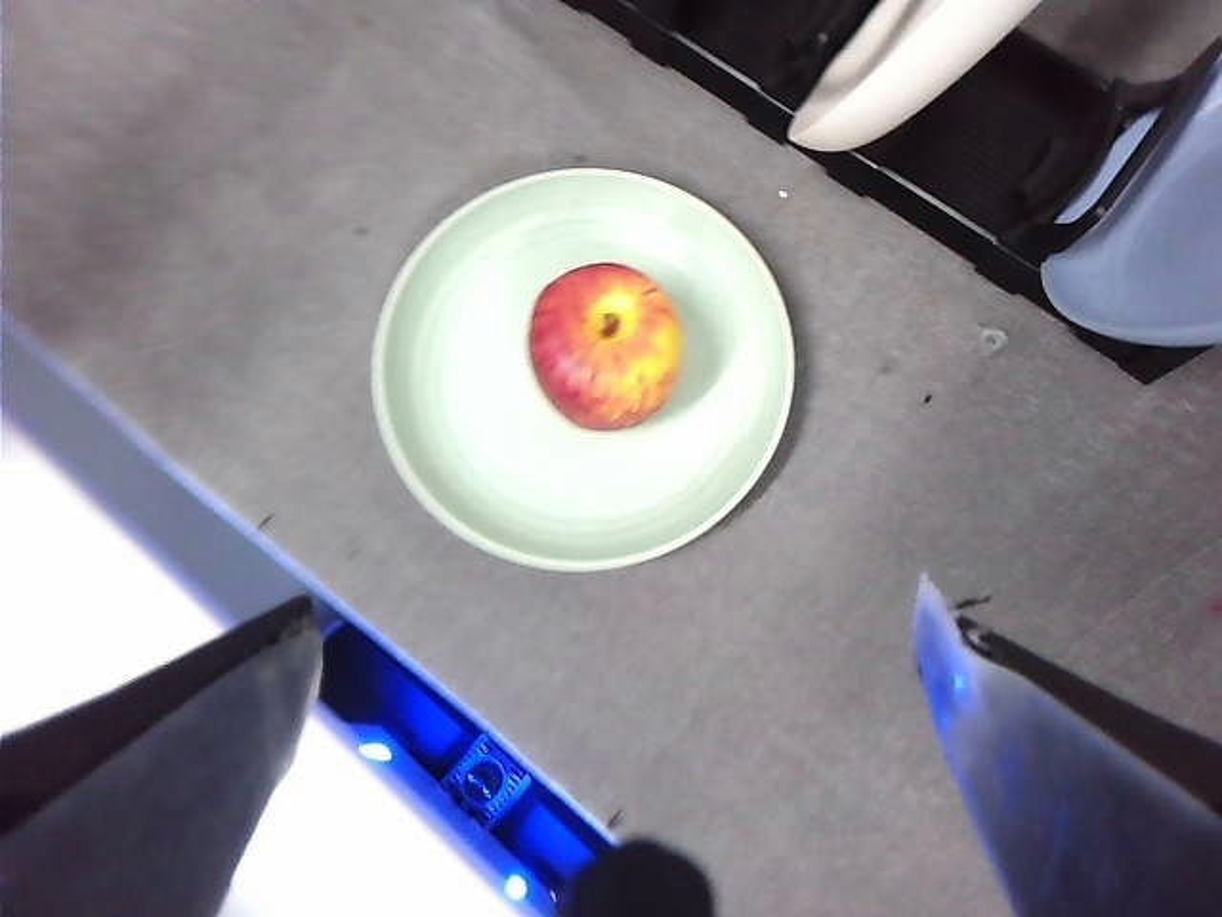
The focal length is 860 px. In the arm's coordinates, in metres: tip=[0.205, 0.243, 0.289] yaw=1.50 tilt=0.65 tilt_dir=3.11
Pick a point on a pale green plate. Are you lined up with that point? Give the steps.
Pale green plate: at (541, 491)
Where the gripper would land, going straight down: (637, 672)
Error right in the image ≈ -0.047 m
Error up in the image ≈ 0.084 m
Image right, in the arm's axes = (cos(yaw), sin(yaw)) = (cos(1.50), sin(1.50)) = (0.071, 0.997)
Image up, in the arm's axes = (-sin(yaw), cos(yaw)) = (-0.997, 0.071)
Move = error right · image right + error up · image up = -0.047 · (0.071, 0.997) + 0.084 · (-0.997, 0.071) = (-0.087, -0.041) m
Goal = tip + move = (0.205, 0.243) + (-0.087, -0.041) = (0.118, 0.202) m
Length of the move = √((-0.087)² + (-0.041)²) = 0.096 m
Lined up (within 0.02 m)? 0.096 ≥ 0.02, so no
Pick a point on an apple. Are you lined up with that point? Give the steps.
Apple: at (604, 323)
Where the gripper would land, going straight down: (637, 672)
Error right in the image ≈ -0.014 m
Error up in the image ≈ 0.139 m
Image right, in the arm's axes = (cos(yaw), sin(yaw)) = (cos(1.50), sin(1.50)) = (0.071, 0.997)
Image up, in the arm's axes = (-sin(yaw), cos(yaw)) = (-0.997, 0.071)
Move = error right · image right + error up · image up = -0.014 · (0.071, 0.997) + 0.139 · (-0.997, 0.071) = (-0.140, -0.004) m
Goal = tip + move = (0.205, 0.243) + (-0.140, -0.004) = (0.065, 0.239) m
Length of the move = √((-0.140)² + (-0.004)²) = 0.140 m
Lined up (within 0.02 m)? 0.140 ≥ 0.02, so no
